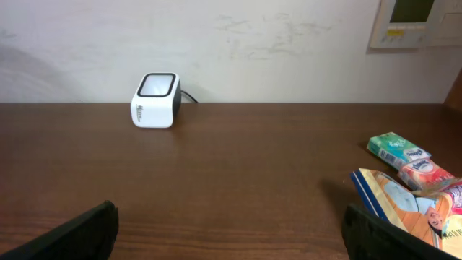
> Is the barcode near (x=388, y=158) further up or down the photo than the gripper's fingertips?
In the photo, the barcode near (x=388, y=158) appears further up.
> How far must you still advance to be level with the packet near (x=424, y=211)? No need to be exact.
Ignoring sideways offset, the packet near (x=424, y=211) is ahead of the fingertips along the gripper's axis by 4 inches.
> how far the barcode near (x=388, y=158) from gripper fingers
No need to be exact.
Straight-line range from the fingertips to the barcode near (x=388, y=158): 15 inches.
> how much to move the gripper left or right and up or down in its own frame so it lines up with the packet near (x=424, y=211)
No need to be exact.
The alignment correction needed for the packet near (x=424, y=211) in the gripper's frame is 7 inches right and 4 inches down.
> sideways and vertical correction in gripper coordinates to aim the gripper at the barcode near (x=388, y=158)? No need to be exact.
The sideways and vertical offset from the gripper's axis to the barcode near (x=388, y=158) is 10 inches right and 5 inches down.
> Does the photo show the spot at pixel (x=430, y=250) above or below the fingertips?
In the photo, the spot at pixel (x=430, y=250) is below the fingertips.
